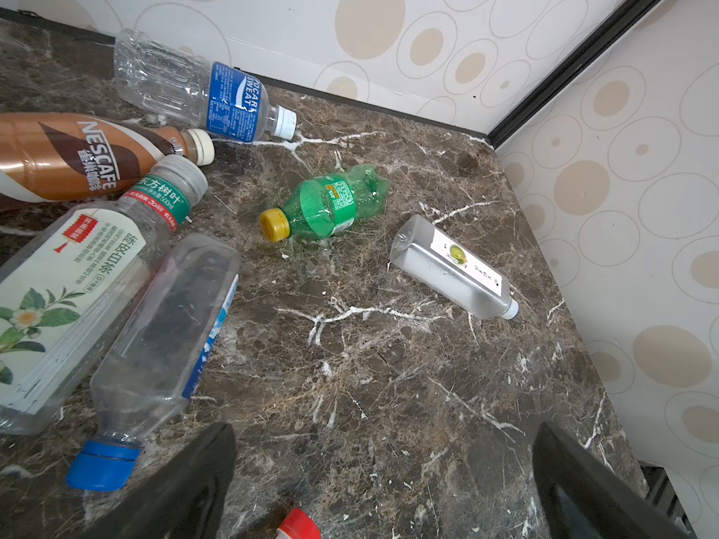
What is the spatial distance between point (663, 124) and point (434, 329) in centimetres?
53.3

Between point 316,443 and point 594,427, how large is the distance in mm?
481

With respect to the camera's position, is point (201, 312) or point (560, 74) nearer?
point (201, 312)

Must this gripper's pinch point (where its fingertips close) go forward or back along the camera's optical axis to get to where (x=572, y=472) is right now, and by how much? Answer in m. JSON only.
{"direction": "back", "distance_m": 0.022}

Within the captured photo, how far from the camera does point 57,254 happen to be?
0.20m

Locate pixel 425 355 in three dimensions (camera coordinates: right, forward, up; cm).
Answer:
(8.4, 37.3, -10.1)

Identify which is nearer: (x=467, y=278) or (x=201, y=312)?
(x=201, y=312)

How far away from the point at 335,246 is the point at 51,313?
0.24 m

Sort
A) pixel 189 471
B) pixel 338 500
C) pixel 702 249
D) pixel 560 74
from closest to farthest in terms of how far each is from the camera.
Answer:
pixel 189 471
pixel 338 500
pixel 702 249
pixel 560 74

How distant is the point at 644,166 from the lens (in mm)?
508

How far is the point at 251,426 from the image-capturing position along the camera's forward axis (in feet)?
0.87

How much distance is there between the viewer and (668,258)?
49.0cm

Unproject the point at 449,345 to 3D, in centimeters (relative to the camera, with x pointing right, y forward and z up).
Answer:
(12.2, 39.7, -9.5)

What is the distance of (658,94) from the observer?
484mm

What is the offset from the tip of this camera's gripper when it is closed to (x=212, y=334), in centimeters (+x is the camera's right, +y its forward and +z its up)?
(-11.5, 13.9, 0.6)

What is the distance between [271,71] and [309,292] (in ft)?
1.06

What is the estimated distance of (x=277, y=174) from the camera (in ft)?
1.22

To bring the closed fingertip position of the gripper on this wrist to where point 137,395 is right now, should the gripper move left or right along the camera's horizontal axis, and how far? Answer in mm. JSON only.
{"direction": "left", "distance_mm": 143}

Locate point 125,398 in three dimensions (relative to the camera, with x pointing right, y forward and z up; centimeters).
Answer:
(-14.2, 19.6, -7.4)

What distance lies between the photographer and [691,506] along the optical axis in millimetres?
493

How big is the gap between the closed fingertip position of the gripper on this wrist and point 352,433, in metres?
0.23

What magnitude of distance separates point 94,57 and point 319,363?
1.203ft

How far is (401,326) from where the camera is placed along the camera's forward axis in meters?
0.37

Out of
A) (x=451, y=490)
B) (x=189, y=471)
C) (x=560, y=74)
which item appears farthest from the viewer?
(x=560, y=74)

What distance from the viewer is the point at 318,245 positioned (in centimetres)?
36.2

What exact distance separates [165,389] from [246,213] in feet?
0.60

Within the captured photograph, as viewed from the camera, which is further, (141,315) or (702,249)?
(702,249)
